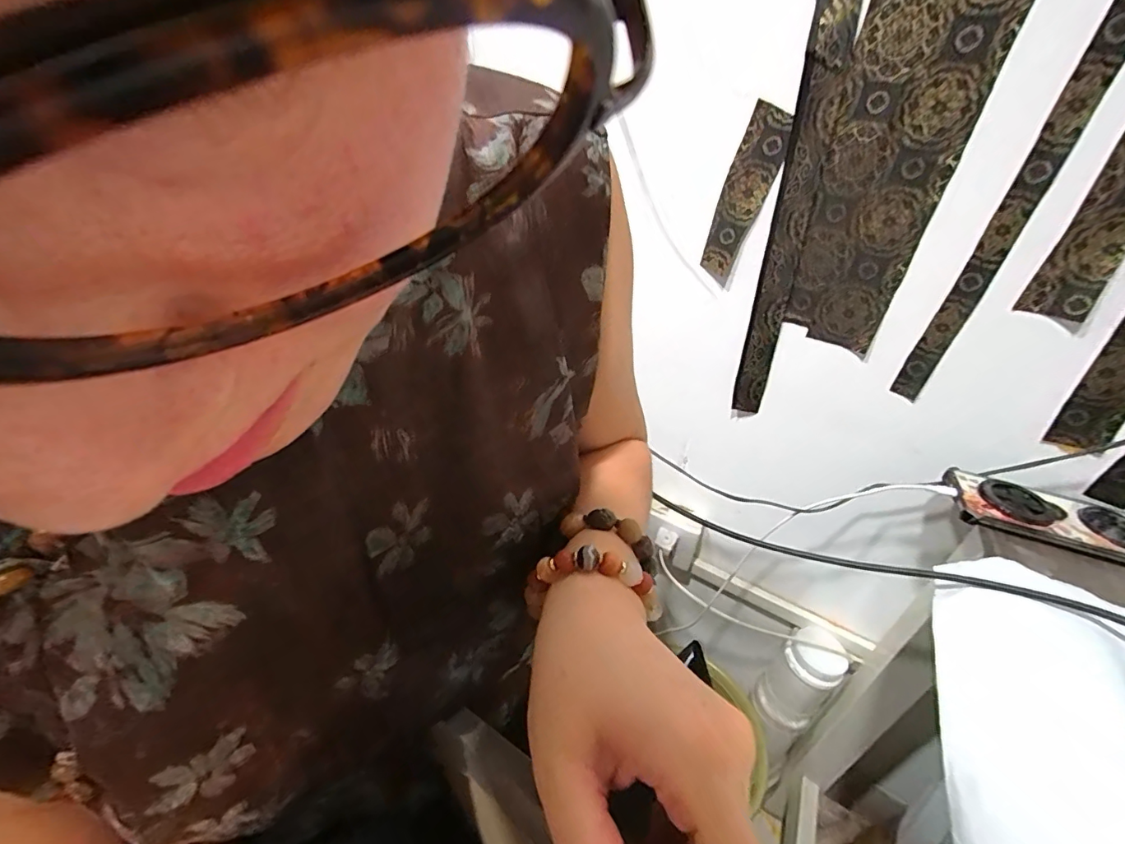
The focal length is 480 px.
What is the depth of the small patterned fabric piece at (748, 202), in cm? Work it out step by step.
Opposite edges: (779, 108), (710, 276)
Real size ≈ 19.9 cm
Apparent size = √((779 − 710)² + (276 − 108)²) = 182 px
Depth = focal length × real size ÷ apparent size = 480 × 19.9 ÷ 182 = 52.5 cm
